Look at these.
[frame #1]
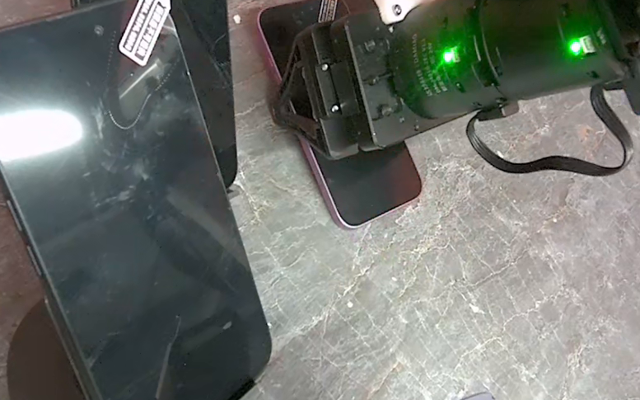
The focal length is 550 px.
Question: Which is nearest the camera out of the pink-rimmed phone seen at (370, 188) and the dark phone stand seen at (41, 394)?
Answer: The dark phone stand.

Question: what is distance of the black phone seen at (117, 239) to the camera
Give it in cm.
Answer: 18.3 centimeters.

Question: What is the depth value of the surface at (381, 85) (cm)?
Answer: 28.4 centimeters.

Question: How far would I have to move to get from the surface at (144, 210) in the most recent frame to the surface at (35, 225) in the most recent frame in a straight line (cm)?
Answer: 3.6 centimeters.

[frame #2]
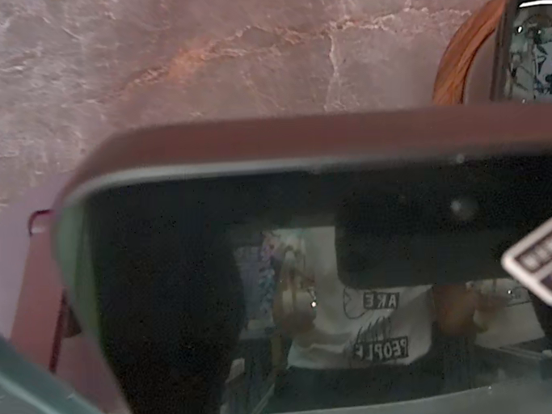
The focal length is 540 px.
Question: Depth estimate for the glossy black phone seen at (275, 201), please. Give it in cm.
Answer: 5.8 centimeters.

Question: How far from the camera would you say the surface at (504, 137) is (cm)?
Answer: 5.0 centimeters.

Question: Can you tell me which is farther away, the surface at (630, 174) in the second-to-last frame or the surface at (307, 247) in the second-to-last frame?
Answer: The surface at (630, 174) in the second-to-last frame.

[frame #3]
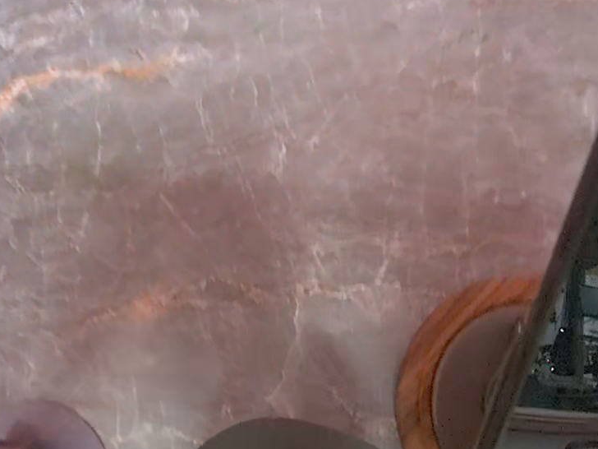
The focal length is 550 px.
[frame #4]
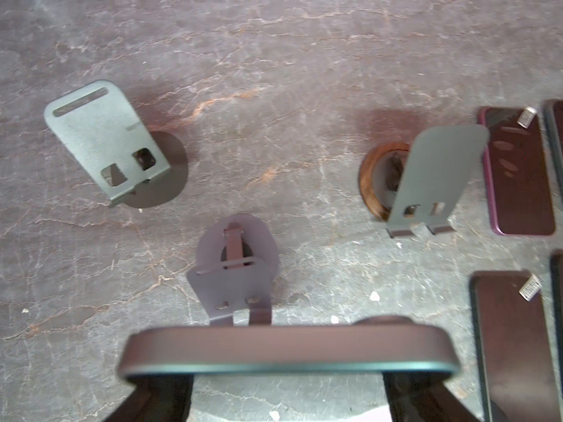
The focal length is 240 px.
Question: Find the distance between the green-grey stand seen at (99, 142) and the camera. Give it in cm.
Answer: 20.0 centimeters.

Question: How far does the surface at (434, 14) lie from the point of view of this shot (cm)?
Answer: 32.1 centimeters.

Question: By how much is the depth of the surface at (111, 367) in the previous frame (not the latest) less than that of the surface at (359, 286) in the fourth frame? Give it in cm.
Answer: 3.6 centimeters.

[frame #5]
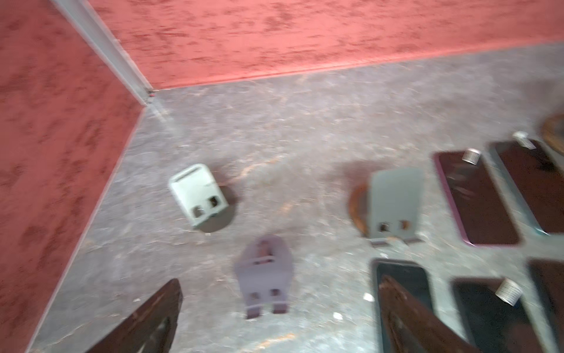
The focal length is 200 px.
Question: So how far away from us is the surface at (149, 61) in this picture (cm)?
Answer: 54.3 centimeters.

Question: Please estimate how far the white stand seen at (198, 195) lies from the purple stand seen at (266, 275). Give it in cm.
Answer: 15.5 centimeters.

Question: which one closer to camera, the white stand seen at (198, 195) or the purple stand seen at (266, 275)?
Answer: The purple stand.

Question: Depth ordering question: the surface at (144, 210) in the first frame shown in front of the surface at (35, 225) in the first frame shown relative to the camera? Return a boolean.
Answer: False

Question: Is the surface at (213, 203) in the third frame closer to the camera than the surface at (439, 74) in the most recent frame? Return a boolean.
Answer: True

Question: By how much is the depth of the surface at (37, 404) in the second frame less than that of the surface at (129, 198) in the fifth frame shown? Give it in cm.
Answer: 25.2 centimeters.

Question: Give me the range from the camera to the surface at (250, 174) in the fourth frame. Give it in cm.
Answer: 27.3 centimeters.

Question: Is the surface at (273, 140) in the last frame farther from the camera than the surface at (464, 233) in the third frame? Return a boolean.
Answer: True

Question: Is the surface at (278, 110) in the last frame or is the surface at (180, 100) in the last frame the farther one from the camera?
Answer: The surface at (180, 100) in the last frame.

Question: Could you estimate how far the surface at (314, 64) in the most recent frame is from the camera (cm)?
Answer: 52.8 centimeters.

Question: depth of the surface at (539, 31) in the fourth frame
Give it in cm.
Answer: 31.9 centimeters.

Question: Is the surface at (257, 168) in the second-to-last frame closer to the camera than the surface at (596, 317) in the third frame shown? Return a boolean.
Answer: False

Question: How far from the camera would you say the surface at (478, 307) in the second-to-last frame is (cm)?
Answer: 24.3 centimeters.

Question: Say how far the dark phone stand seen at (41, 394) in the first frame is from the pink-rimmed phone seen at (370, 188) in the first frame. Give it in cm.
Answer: 22.0 centimeters.

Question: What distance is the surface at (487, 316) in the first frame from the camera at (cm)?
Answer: 37.6 centimeters.

